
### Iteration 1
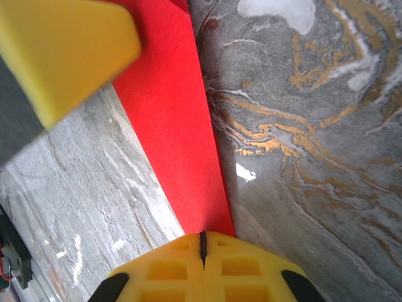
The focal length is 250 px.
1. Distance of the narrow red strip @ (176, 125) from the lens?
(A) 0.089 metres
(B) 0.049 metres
A

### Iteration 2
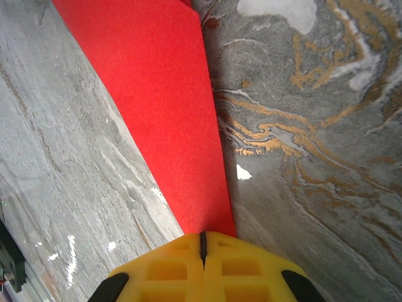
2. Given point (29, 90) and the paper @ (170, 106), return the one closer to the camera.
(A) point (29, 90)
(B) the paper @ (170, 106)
B

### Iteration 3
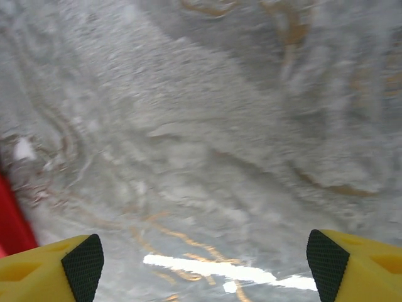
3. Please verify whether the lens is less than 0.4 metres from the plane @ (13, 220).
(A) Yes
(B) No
A
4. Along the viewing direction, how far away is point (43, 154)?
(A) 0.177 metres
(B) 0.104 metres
A
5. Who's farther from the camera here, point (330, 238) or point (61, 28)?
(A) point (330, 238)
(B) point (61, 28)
B
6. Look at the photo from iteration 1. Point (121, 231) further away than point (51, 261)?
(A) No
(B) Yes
A
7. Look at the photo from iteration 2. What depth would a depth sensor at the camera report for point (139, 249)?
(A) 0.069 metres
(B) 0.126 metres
B
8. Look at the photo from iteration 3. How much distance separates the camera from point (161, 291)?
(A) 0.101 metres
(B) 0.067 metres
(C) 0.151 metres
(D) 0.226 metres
C
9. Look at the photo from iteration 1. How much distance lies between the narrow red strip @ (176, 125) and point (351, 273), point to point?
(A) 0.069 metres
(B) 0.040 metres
A
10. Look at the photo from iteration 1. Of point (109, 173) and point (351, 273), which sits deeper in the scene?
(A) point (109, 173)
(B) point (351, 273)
A
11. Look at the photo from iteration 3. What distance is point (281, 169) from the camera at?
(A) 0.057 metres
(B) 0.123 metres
B
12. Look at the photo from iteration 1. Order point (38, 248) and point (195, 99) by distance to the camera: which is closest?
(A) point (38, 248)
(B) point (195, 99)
B
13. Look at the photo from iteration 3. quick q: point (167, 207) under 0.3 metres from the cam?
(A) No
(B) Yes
B
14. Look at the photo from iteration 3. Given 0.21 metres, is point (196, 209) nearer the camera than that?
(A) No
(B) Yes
B
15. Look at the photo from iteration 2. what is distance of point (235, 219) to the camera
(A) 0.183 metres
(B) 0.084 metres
B
